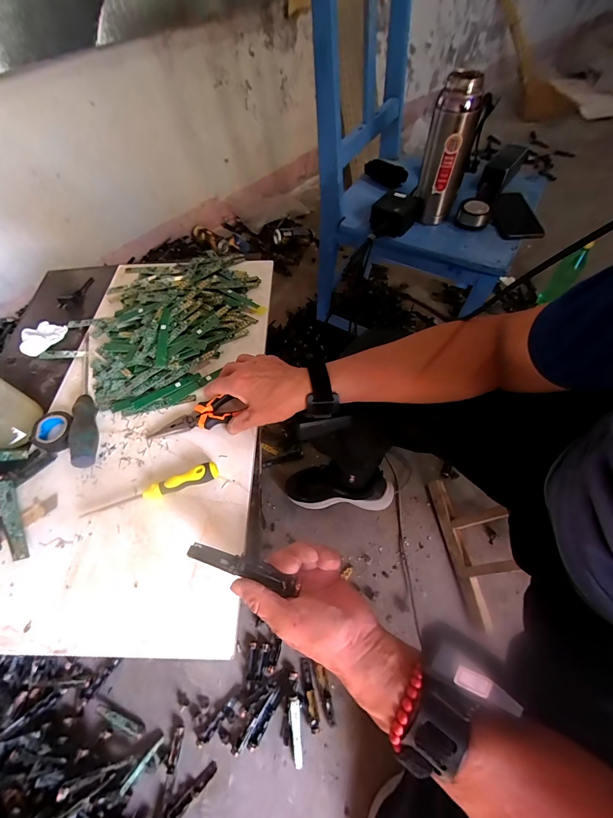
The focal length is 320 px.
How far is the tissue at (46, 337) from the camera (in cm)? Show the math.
Edges: (23, 354), (66, 325)
Physical size across the view ≈ 8.5 cm
Size in the image = √((66 − 23)² + (354 − 325)²) = 52 px
Distance = focal length × physical size / size in the image = 320 × 8.5 / 52 = 52.3 cm
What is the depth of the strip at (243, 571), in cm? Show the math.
Edges: (190, 545), (298, 591)
Physical size across the view ≈ 10.7 cm
Size in the image = √((298 − 190)² + (591 − 545)²) = 117 px
Distance = focal length × physical size / size in the image = 320 × 10.7 / 117 = 29.3 cm
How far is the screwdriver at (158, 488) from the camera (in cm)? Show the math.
Edges: (79, 516), (218, 469)
Physical size across the view ≈ 17.1 cm
Size in the image = √((218 − 79)² + (516 − 469)²) = 147 px
Distance = focal length × physical size / size in the image = 320 × 17.1 / 147 = 37.2 cm
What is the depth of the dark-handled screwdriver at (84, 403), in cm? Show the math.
Edges: (86, 338), (85, 468)
Physical size across the view ≈ 18.1 cm
Size in the image = √((86 − 85)² + (468 − 338)²) = 130 px
Distance = focal length × physical size / size in the image = 320 × 18.1 / 130 = 44.6 cm
